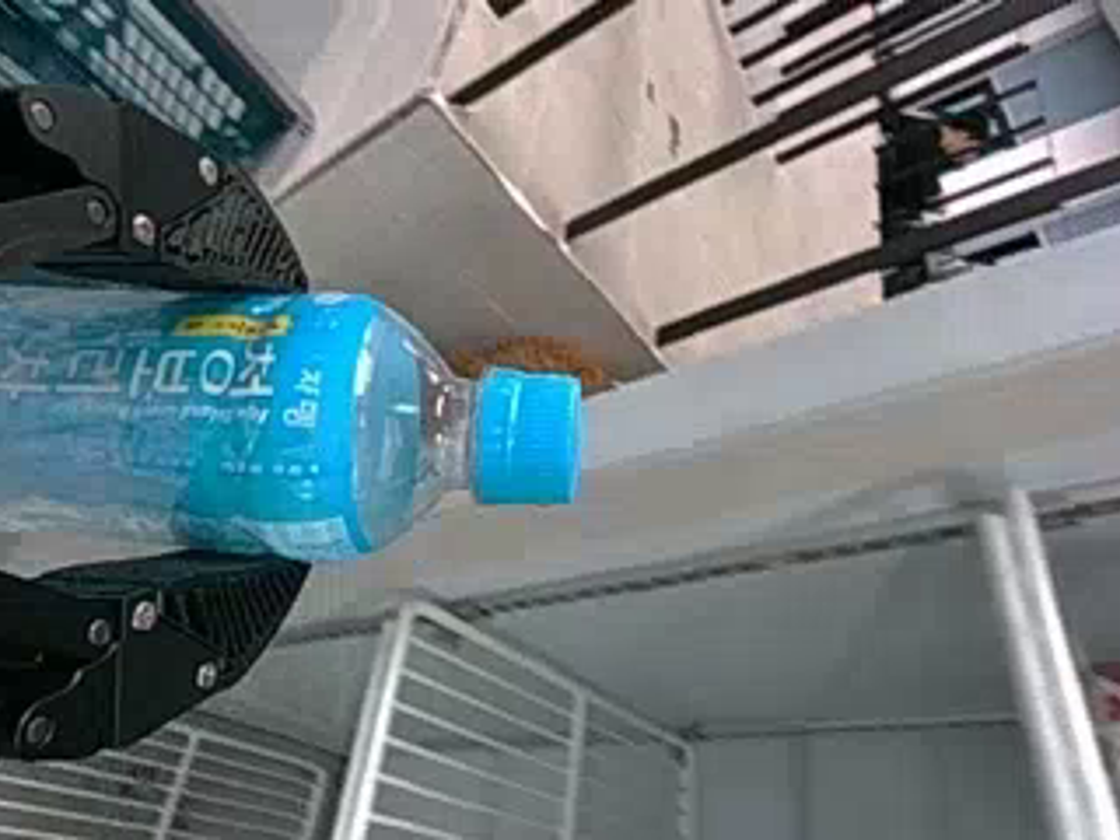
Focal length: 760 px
x, y, z in centimeters of the blue-capped bottle relative to the camera (x right, y down, z forward)? (-6.1, 0.1, 15.8)
